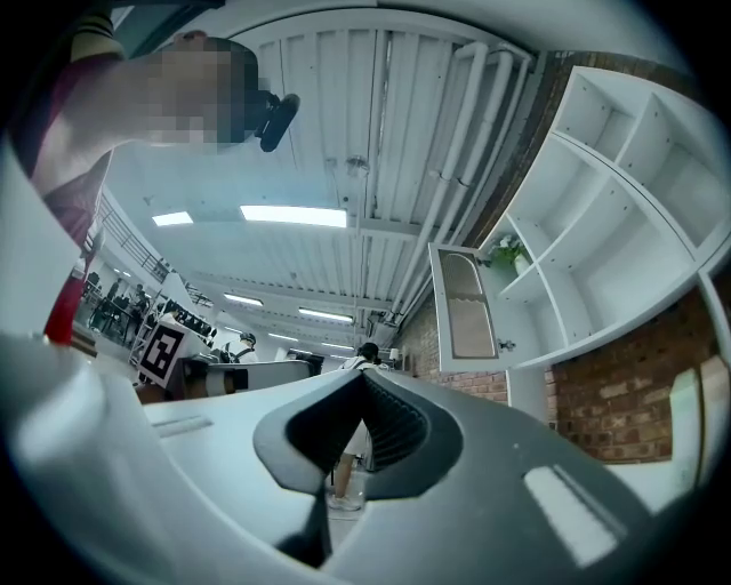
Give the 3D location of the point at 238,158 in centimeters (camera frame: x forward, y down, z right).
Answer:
(133.1, -138.1, -136.4)

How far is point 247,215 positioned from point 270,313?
3369 millimetres

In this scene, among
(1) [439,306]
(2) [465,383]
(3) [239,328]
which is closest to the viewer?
(1) [439,306]

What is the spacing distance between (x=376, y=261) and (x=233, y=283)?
11.138 ft

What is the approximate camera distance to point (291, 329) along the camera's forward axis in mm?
4286

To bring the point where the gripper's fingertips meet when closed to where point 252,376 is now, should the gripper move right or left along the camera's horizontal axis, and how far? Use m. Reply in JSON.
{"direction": "left", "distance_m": 0.098}

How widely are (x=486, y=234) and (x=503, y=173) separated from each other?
0.507 metres

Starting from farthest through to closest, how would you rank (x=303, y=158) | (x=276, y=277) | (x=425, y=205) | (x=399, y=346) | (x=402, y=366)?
(x=399, y=346)
(x=276, y=277)
(x=402, y=366)
(x=425, y=205)
(x=303, y=158)

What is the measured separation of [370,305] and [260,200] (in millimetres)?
2588

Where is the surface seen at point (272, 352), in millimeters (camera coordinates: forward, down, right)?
(4138, 1742, -2505)

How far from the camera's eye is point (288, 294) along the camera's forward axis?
3.482 metres

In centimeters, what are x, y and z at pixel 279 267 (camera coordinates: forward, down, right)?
(295.5, -35.8, -158.6)

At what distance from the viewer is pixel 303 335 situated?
168.91 inches

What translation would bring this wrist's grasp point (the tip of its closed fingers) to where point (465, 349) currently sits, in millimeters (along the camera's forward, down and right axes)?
(483, 183, 388)

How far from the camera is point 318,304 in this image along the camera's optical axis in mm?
3588

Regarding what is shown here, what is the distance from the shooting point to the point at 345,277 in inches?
117.08

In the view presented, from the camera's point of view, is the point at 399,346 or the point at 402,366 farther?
the point at 399,346

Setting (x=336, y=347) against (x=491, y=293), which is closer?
(x=491, y=293)

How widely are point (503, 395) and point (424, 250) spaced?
5.083 ft

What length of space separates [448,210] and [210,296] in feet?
20.034

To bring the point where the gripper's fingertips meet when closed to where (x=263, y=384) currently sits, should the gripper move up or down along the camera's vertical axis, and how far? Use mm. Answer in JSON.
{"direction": "down", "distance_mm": 38}

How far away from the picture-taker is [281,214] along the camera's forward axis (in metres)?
1.551

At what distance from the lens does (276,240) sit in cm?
237.6

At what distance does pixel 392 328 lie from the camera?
371.7cm

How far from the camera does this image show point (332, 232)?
2169mm

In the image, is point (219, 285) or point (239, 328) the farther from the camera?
point (239, 328)

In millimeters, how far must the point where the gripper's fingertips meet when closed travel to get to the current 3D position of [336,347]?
4444
